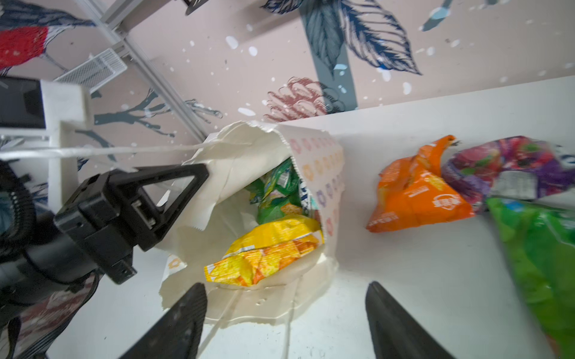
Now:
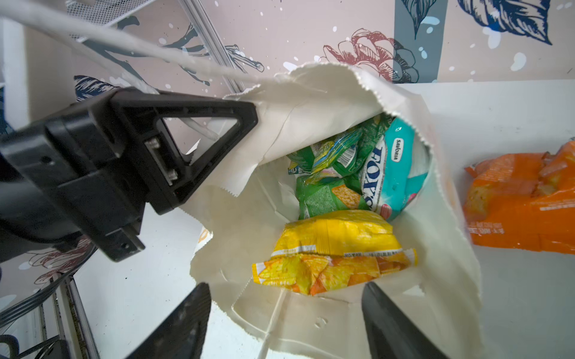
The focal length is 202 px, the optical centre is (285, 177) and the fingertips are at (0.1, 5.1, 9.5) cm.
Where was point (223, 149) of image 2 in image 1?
[186, 197]
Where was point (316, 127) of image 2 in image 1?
[255, 167]
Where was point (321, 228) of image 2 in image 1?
[257, 231]
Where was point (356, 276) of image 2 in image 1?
[283, 260]
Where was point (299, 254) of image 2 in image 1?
[241, 253]
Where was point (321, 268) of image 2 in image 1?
[258, 259]
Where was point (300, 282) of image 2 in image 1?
[243, 274]
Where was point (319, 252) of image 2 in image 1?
[255, 248]
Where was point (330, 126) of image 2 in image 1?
[266, 164]
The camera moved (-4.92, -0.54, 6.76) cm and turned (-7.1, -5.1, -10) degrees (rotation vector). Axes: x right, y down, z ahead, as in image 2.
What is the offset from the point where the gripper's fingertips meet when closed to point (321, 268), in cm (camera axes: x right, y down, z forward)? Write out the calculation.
Match in image 1: (258, 259)
Lens distortion: small
Without the rotation = (258, 259) rotated by (7.1, 5.1, 10) degrees = (266, 227)
Shift in x = 266 - 321 = -55 px
Pixels from centre = 266 - 285 = -19 px
Depth = (focal length * move right - pixels from centre * move ahead) / shift = (202 * (-4.92) - (-19) * 6.76) / (-55) = (-993.84 - (-128.44)) / (-55) = -865.4 / (-55) = 15.7 cm
Right of the camera: about 2.8 cm
Down from the camera: about 6.6 cm
Offset = (right, down, depth) - fingertips = (2.8, 6.6, 15.7) - (0.1, 5.1, 9.5) = (2.7, 1.5, 6.2) cm
Between the fingers? no
